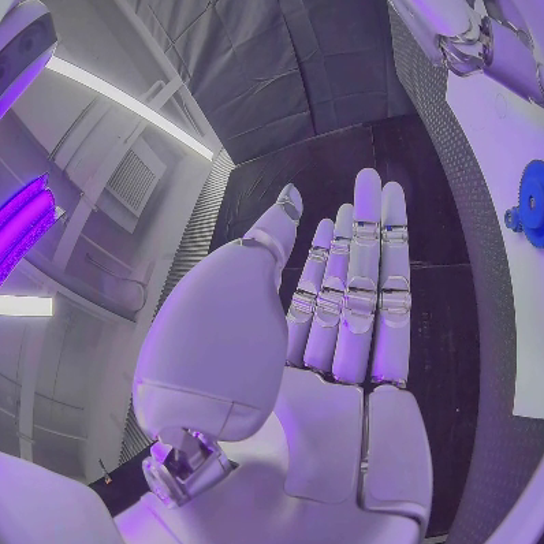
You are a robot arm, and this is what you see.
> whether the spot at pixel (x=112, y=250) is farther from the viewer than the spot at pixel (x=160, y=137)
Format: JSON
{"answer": false}
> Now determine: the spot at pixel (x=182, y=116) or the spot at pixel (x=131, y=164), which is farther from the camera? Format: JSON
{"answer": "spot at pixel (x=182, y=116)"}
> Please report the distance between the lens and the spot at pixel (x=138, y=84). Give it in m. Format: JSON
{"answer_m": 1.32}
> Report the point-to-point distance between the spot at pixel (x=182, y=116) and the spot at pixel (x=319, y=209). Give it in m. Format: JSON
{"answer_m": 2.21}
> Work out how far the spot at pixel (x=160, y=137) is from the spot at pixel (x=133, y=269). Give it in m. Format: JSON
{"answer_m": 1.31}
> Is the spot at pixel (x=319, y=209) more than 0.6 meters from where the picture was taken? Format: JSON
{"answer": true}
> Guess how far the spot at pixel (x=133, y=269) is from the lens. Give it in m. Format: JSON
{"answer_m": 1.58}
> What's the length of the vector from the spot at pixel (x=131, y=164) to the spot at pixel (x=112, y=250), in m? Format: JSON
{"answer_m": 0.79}
